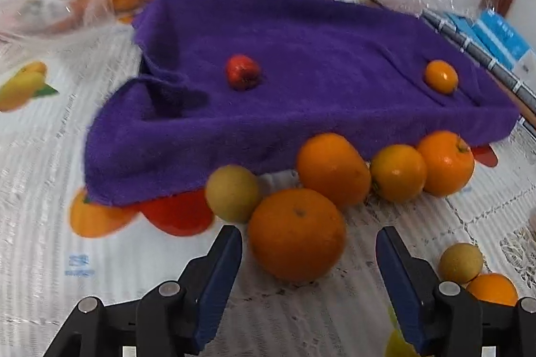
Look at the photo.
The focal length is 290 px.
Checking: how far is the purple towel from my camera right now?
Roughly 256 millimetres.

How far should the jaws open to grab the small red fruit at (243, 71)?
Roughly 25 millimetres.

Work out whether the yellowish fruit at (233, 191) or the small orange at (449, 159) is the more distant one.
The small orange.

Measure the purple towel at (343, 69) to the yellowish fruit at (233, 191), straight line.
Roughly 173 millimetres.

